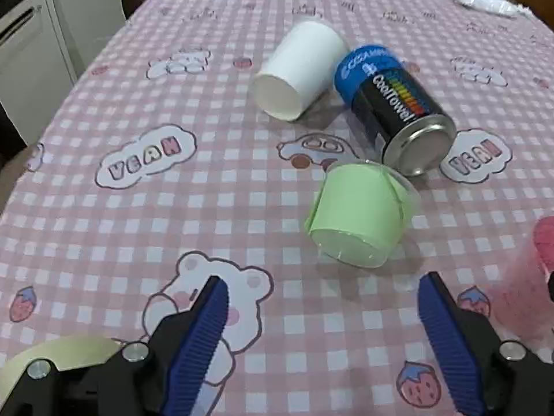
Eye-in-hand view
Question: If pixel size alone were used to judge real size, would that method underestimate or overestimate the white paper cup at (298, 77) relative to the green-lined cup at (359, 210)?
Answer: underestimate

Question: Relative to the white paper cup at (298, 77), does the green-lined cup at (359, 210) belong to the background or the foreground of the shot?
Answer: the foreground

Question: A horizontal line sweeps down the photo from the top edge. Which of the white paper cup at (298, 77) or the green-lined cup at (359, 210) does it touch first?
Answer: the white paper cup

